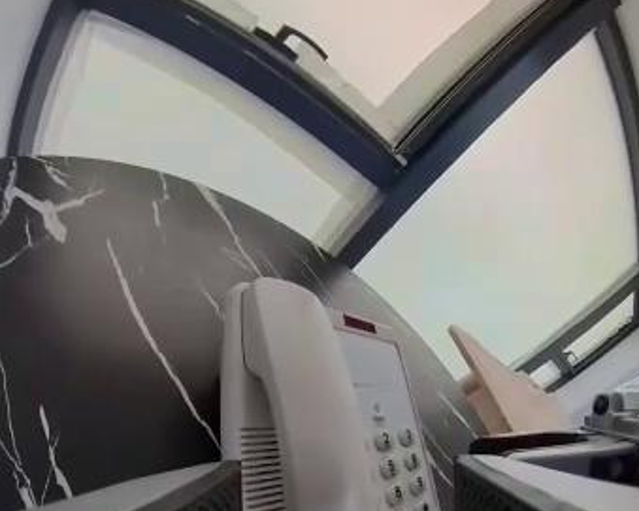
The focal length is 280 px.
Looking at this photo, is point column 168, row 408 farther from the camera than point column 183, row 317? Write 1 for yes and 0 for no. 0
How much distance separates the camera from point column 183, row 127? Around 26.7 inches.
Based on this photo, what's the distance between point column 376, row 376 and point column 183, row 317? Around 6.2 inches.
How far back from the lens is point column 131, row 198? Around 11.6 inches.
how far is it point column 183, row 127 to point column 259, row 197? Around 10.3 inches.
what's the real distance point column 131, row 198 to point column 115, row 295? Around 5.8 inches.
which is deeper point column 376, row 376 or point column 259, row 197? Point column 259, row 197.
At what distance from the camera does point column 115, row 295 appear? Around 7.6 inches.
